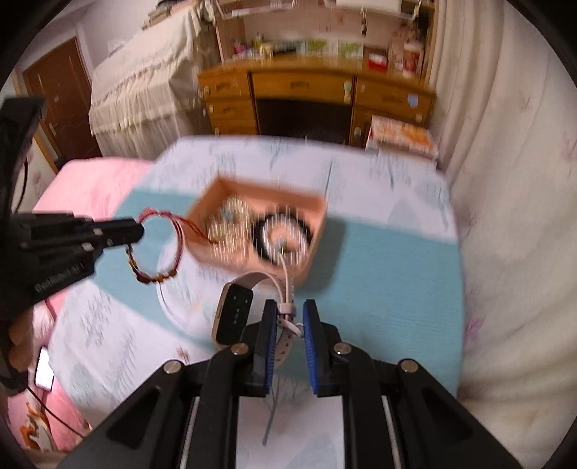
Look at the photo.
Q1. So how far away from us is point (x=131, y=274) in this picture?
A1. approx. 28.7cm

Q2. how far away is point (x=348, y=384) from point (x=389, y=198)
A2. approx. 33.2cm

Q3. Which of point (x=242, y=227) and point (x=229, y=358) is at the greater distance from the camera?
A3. point (x=242, y=227)

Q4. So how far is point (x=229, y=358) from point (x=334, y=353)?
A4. approx. 4.0cm

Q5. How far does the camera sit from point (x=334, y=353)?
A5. approx. 7.7cm

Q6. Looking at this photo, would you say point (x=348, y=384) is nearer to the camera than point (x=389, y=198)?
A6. yes

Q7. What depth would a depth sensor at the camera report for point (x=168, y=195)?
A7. approx. 37.9cm

